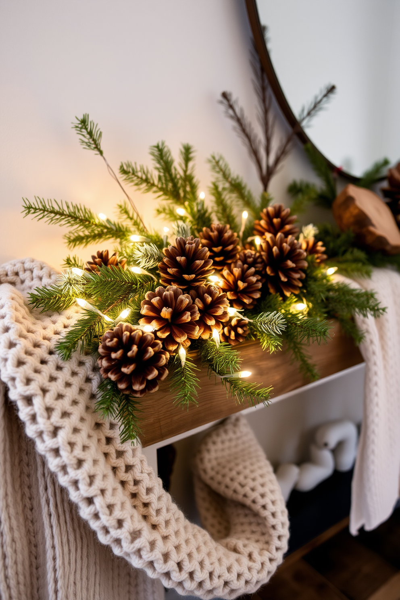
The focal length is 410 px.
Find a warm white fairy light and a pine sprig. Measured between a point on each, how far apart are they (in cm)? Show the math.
Warm white fairy light: at (235, 375), depth: about 36.5 cm
Pine sprig: at (231, 366), depth: about 35.4 cm
Difference across the image: about 1.1 cm
Depth difference = 36.5 - 35.4 = 1.1 cm
Distance = sqrt(difference across the image^2 + depth difference^2) = sqrt(1.1^2 + 1.1^2) = 1.6 cm
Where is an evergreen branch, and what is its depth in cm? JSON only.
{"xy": [244, 131], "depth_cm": 58.7}
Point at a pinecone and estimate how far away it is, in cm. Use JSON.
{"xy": [132, 359], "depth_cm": 32.1}
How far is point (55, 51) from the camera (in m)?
0.456
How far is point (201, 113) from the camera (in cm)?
56.8
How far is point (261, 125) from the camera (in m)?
0.623
